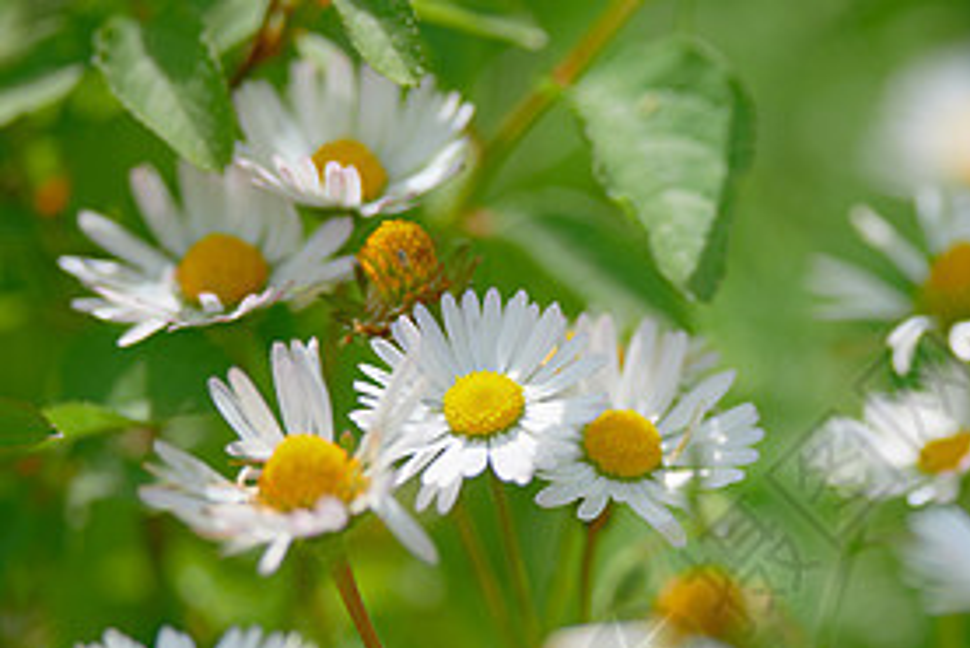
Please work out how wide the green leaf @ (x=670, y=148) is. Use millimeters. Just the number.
13

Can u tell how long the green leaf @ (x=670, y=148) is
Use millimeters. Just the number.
22

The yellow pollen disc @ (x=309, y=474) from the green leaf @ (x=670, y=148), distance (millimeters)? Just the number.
48

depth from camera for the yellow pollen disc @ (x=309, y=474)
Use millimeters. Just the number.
205

